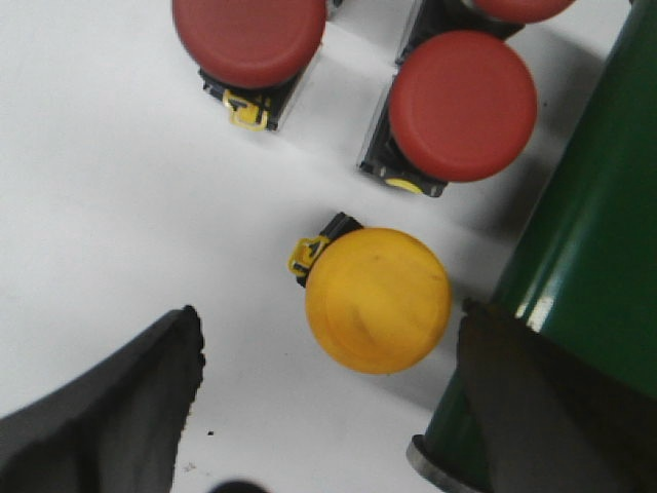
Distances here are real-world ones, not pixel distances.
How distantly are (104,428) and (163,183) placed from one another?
0.452 ft

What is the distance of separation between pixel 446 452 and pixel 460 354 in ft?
0.110

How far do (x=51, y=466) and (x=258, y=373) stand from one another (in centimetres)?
14.6

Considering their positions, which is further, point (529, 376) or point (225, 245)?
point (225, 245)

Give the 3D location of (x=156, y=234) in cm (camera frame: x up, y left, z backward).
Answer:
(-0.4, 6.8, -19.9)

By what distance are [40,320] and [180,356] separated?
0.119 m

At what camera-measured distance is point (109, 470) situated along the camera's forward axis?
75 mm

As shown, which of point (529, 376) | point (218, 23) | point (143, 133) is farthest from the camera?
point (143, 133)

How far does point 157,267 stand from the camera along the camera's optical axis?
0.654 feet

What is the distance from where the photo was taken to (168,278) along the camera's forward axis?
20.0cm

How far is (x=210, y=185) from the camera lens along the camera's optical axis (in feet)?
0.656

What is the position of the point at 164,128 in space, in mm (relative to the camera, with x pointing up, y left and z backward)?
(37, 64, -198)

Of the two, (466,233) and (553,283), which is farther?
(466,233)

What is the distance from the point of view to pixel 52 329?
7.77 inches

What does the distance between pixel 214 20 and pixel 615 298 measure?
0.129 m

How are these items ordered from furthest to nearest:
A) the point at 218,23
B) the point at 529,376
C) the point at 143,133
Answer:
the point at 143,133 → the point at 218,23 → the point at 529,376

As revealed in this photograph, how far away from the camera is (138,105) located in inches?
7.76

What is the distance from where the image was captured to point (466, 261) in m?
0.209

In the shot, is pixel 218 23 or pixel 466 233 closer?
pixel 218 23

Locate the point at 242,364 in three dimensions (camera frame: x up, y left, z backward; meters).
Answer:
(-0.057, 0.035, -0.203)

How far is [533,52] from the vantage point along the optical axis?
20.7cm

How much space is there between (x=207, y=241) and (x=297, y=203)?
3.9cm

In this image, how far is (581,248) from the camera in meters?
0.139
